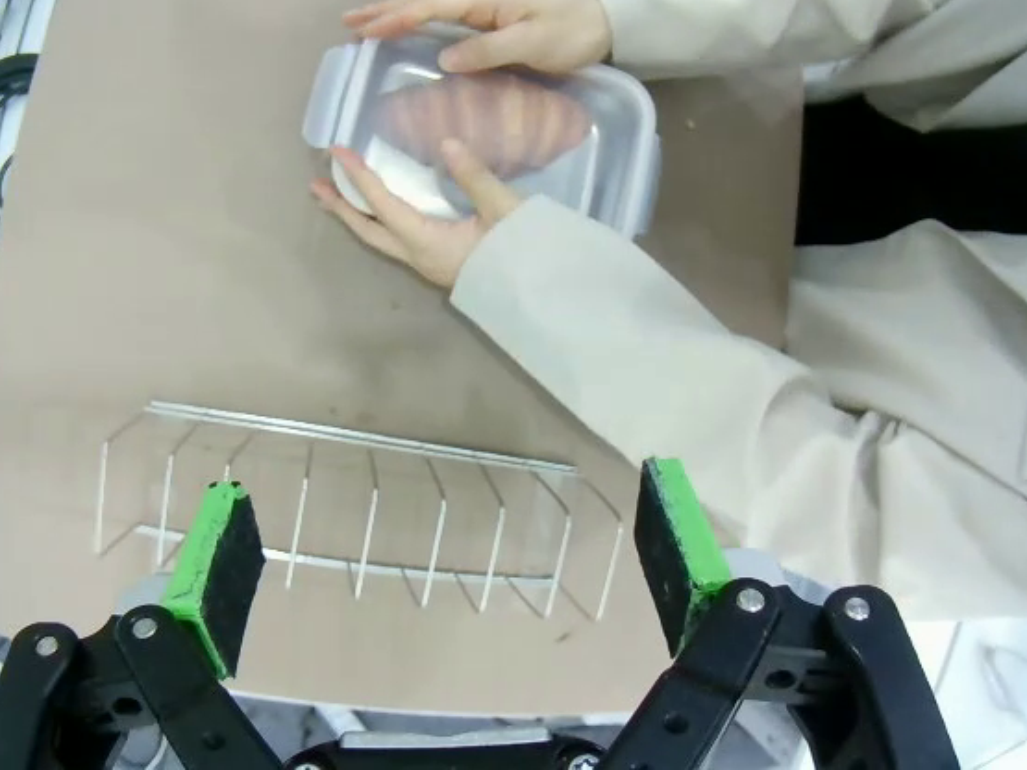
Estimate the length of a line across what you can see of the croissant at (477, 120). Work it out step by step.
True size ~ 13.3 cm
Opposite edges: (380, 104), (581, 139)
Size in pixels = sqrt((581 - 380)**2 + (139 - 104)**2) = 204 px
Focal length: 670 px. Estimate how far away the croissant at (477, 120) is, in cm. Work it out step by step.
Distance = focal length * true size / size in pixels = 670 * 13.3 / 204 = 43.7 cm
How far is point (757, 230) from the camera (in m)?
0.50
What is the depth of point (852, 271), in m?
0.45
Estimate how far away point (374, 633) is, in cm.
45.4
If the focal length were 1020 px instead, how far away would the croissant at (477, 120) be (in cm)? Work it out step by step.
Distance = focal length * true size / size in pixels = 1020 * 13.3 / 204 = 66.5 cm
